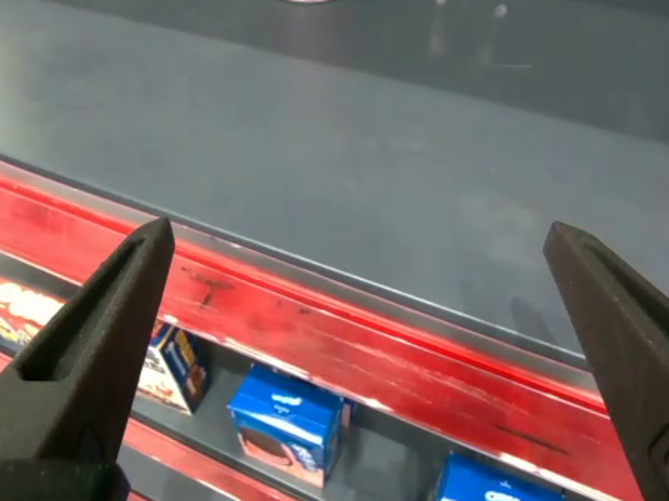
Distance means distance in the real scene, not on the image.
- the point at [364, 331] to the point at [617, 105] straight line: 191 mm.
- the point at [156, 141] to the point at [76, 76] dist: 83 mm.
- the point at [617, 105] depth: 256 mm.
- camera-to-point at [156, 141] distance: 236 mm.
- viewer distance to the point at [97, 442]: 80 mm.
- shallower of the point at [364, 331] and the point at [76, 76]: The point at [364, 331].
